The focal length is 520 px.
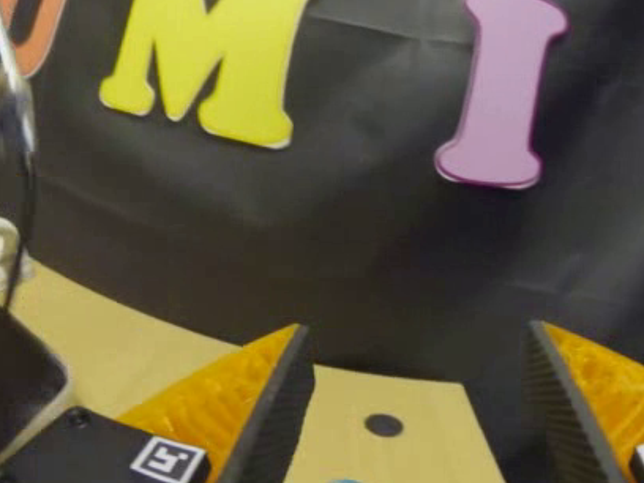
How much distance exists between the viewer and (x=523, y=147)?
2.328 feet

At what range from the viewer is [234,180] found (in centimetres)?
77.1

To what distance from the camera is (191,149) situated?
770mm

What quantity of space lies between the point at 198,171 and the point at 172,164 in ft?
0.142

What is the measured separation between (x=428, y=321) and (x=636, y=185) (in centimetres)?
42.8

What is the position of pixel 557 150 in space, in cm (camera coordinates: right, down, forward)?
(35.8, -15.2, 72.2)

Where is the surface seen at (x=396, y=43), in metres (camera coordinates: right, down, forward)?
(0.103, -0.323, 0.692)

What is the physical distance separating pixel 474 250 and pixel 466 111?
24.0 centimetres

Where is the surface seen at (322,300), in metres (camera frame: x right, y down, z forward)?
(0.000, 0.105, 0.816)

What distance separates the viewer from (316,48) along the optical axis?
2.326 ft

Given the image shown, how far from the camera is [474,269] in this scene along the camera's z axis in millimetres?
778

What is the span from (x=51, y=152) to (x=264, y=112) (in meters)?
0.395

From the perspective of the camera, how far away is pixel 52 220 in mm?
829

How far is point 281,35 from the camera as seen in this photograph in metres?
0.708

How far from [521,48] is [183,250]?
0.634 metres

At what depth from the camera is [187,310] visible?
857mm

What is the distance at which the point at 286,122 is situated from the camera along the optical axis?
0.742m

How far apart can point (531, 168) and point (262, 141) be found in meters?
0.403
